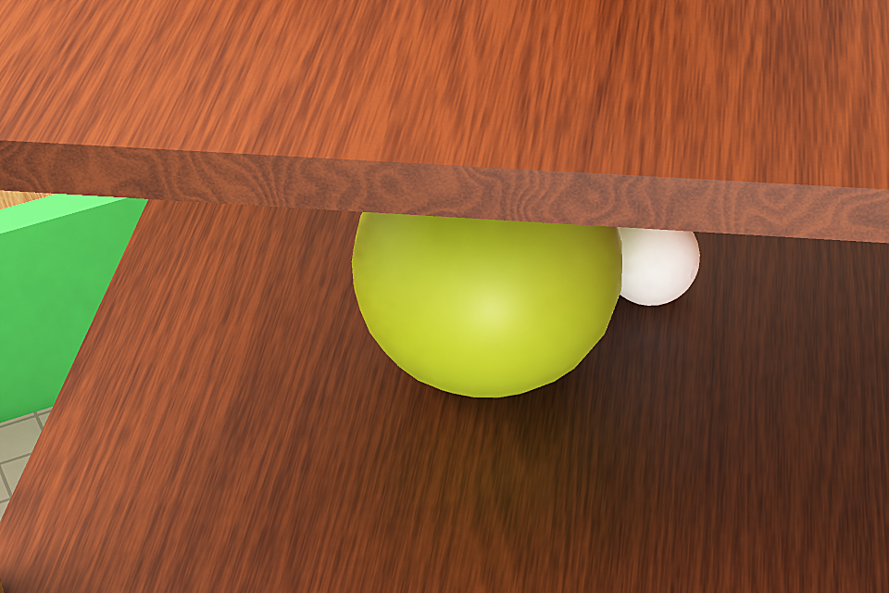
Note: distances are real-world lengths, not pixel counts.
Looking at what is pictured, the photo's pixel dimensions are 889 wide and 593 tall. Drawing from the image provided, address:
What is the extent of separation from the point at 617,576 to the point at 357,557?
0.067m

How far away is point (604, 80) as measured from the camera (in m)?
0.396

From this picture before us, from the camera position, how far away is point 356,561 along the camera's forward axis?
48.7 centimetres

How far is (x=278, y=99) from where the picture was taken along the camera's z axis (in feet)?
1.294

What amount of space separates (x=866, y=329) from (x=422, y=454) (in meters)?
0.139

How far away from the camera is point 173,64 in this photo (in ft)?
1.336

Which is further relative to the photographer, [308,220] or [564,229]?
[308,220]

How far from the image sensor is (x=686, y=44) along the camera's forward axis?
15.99 inches

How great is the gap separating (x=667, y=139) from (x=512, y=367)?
0.136 m

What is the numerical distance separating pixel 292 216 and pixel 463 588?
172mm

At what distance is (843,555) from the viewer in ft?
1.584

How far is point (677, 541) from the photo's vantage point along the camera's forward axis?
489mm

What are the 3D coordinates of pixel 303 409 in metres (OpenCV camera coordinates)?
(-0.040, 0.032, 0.534)

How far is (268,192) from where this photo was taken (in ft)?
1.261

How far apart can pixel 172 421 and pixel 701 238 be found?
0.177 meters

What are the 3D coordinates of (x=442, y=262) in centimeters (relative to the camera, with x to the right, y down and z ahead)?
(-0.1, -0.9, 49.1)

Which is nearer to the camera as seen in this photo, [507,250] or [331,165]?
[331,165]

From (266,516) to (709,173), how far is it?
18.6cm

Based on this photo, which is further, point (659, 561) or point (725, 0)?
point (659, 561)

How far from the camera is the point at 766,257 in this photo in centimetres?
58.2

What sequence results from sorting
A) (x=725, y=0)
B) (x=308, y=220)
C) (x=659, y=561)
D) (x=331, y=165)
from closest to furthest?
1. (x=331, y=165)
2. (x=725, y=0)
3. (x=659, y=561)
4. (x=308, y=220)

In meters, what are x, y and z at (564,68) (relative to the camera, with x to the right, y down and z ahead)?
(0.026, -0.049, 0.400)

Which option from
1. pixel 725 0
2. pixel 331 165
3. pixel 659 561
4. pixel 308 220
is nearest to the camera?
pixel 331 165
